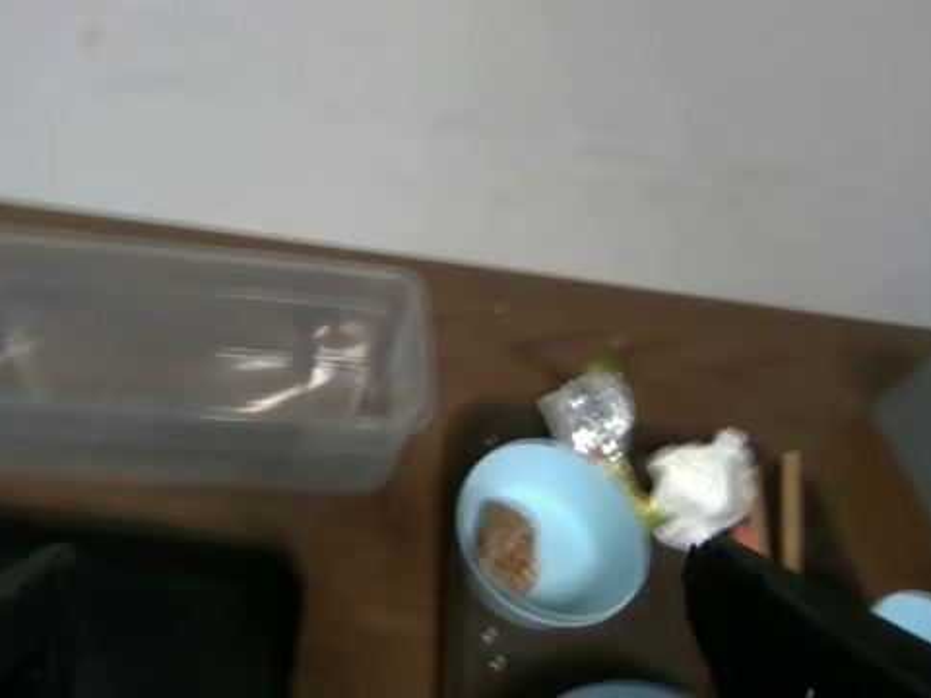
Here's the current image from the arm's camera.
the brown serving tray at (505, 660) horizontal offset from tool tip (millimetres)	69 right
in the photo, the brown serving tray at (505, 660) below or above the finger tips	below
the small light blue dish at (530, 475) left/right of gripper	right
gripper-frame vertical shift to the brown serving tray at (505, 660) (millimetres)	262 down
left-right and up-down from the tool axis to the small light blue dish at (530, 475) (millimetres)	96 right, then 197 down
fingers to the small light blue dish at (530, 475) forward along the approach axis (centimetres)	28
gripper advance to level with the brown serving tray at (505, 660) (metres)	0.19
